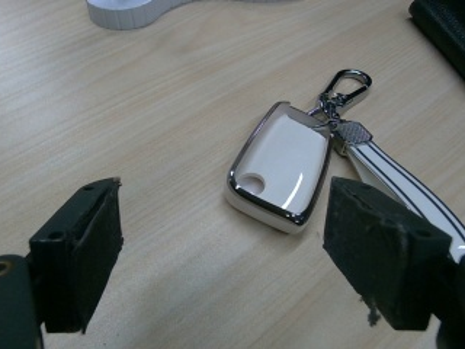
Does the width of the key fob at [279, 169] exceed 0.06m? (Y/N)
N.

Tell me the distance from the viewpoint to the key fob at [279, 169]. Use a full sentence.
The camera is separated from the key fob at [279, 169] by 15.1cm.

